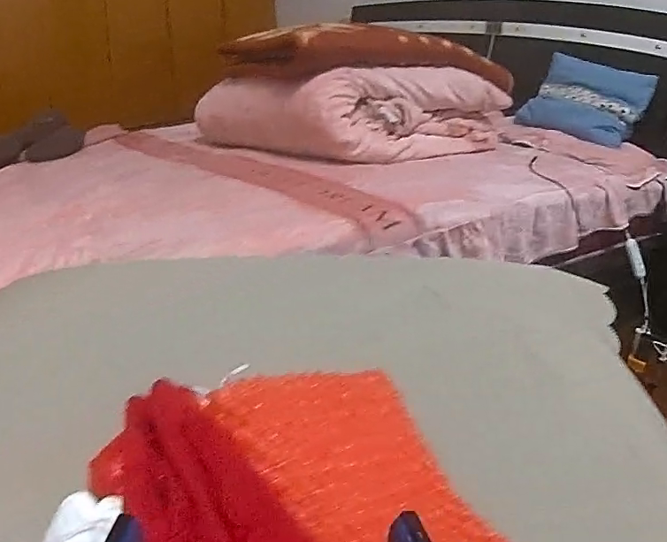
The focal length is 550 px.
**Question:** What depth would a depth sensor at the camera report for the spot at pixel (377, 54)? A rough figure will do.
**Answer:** 119 centimetres.

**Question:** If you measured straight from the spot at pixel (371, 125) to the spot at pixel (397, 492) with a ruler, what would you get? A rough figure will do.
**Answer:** 112 centimetres.

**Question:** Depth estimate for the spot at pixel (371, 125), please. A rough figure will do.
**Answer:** 123 centimetres.

